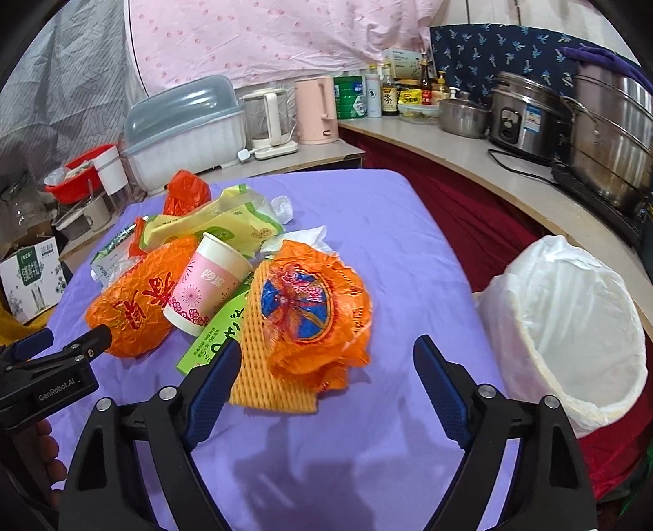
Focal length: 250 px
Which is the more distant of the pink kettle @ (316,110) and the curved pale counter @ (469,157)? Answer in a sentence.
The pink kettle is further away.

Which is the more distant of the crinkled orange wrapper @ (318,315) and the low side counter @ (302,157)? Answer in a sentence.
The low side counter is further away.

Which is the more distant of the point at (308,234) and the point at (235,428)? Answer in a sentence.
The point at (308,234) is further away.

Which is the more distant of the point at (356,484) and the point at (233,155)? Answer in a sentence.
The point at (233,155) is further away.

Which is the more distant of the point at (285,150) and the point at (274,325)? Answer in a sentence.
The point at (285,150) is further away.

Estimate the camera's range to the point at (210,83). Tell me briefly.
About 21.8 in.

